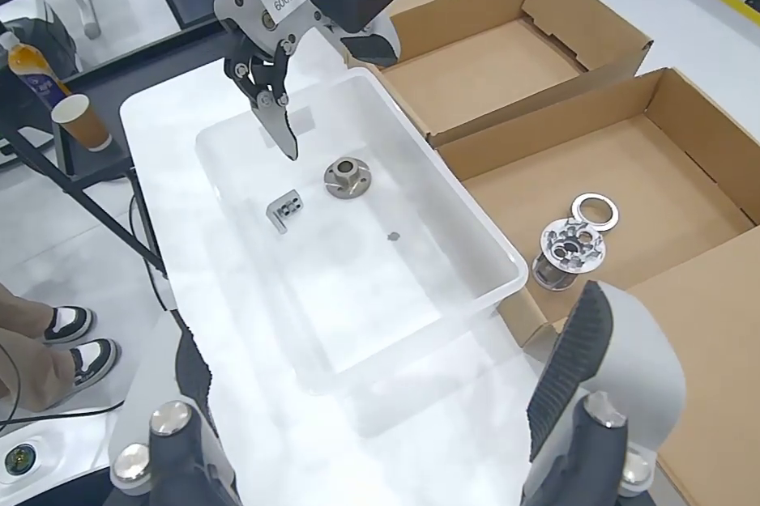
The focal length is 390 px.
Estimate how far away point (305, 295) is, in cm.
39.9
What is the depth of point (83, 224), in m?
1.282
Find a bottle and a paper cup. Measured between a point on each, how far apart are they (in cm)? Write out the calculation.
Bottle: at (28, 70), depth ≈ 83.0 cm
Paper cup: at (83, 120), depth ≈ 90.4 cm
Offset in the image plane ≈ 12.7 cm
Depth offset = 90.4 − 83.0 = 7.4 cm
Total distance = √(offset in the image plane² + depth offset²) = √(12.7² + 7.4²) = 14.7 cm
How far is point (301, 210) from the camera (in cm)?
44.8
